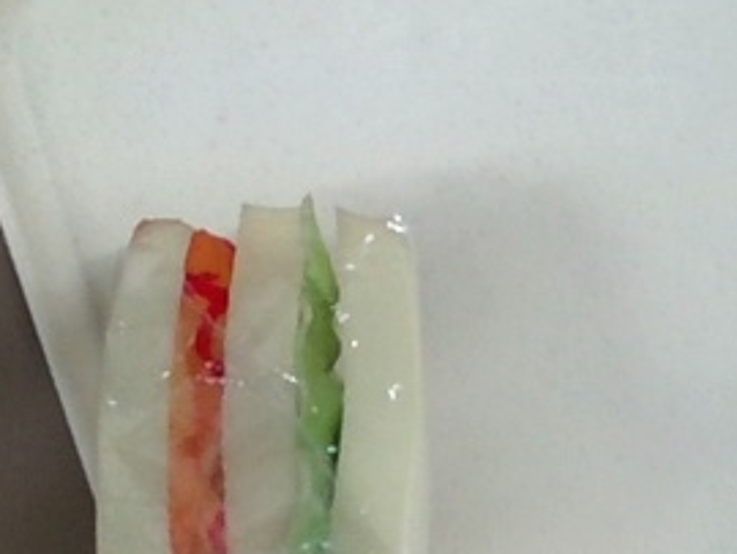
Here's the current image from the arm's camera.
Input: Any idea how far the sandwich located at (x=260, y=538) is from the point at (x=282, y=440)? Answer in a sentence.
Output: The segment joining the sandwich located at (x=260, y=538) and the point at (x=282, y=440) has a length of 14 mm.
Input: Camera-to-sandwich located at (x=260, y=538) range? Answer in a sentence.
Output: The sandwich located at (x=260, y=538) has a depth from the camera of 139 mm.
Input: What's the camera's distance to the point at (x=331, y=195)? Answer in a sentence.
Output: Relative to the camera, the point at (x=331, y=195) sits at a depth of 234 mm.
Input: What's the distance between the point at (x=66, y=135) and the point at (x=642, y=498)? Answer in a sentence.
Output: distance from the point at (x=66, y=135) to the point at (x=642, y=498) is roughly 153 mm
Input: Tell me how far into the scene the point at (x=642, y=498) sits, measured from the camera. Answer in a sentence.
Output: Relative to the camera, the point at (x=642, y=498) sits at a depth of 245 mm.
